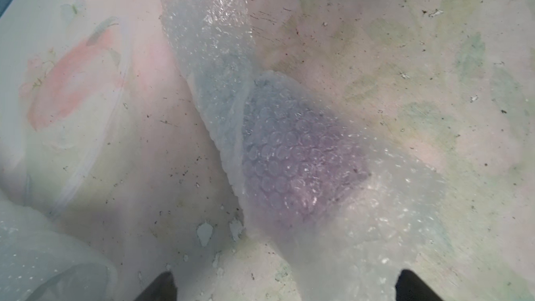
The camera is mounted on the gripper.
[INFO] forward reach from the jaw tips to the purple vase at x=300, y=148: 8.2cm
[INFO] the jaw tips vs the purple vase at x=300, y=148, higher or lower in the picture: lower
